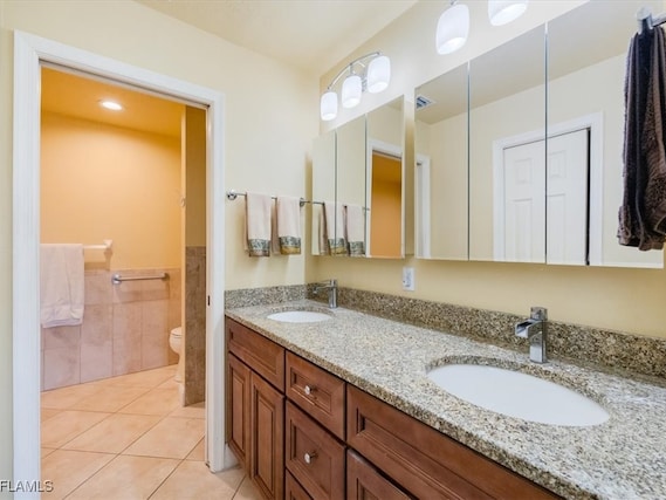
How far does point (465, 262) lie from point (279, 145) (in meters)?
1.33

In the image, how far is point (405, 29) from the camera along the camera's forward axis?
1.59m

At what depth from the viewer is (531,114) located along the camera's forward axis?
1077 mm

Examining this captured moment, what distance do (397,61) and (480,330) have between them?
4.39 feet

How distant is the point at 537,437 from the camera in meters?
0.59

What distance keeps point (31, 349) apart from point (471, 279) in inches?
71.9

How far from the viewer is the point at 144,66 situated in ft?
5.40

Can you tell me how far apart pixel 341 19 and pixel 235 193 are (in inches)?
41.8

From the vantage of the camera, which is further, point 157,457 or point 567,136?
point 157,457

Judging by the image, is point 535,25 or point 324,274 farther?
point 324,274

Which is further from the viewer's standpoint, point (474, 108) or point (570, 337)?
point (474, 108)

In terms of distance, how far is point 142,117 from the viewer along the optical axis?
2871 mm

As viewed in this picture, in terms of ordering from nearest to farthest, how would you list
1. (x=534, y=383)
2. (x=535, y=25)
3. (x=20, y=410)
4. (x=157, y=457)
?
(x=534, y=383), (x=535, y=25), (x=20, y=410), (x=157, y=457)

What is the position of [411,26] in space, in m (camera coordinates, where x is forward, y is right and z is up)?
(1.56, 0.38, 1.07)

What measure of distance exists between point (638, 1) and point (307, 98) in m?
1.70

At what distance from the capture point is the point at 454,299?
136cm

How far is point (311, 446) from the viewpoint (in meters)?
1.09

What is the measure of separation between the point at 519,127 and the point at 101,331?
348 cm

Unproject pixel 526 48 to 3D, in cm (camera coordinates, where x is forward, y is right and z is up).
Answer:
(109, 66, 69)

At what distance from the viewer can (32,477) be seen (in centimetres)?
141

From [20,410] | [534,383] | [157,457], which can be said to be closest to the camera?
[534,383]

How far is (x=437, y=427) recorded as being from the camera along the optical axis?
67 centimetres

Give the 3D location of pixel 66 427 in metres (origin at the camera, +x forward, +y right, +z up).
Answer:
(2.19, -1.71, -1.15)
